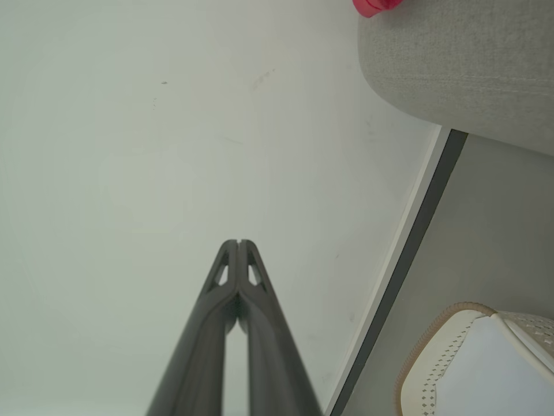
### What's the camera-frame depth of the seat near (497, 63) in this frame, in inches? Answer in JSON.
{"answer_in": 7.9}

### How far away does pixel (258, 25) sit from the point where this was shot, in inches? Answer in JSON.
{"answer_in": 18.7}

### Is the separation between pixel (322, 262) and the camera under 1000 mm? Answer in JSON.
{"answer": true}

